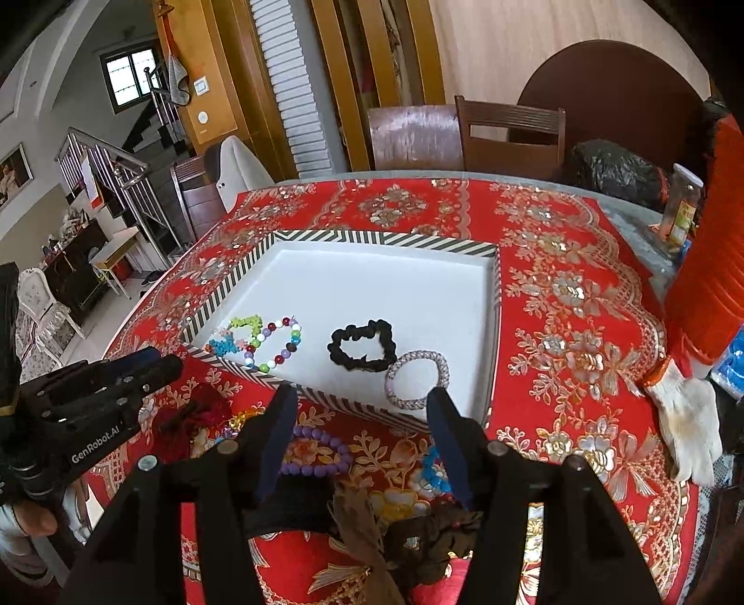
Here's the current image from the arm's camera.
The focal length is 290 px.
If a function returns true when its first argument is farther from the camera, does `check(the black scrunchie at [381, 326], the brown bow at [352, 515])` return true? yes
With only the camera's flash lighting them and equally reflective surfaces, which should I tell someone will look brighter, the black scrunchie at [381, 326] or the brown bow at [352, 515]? the brown bow
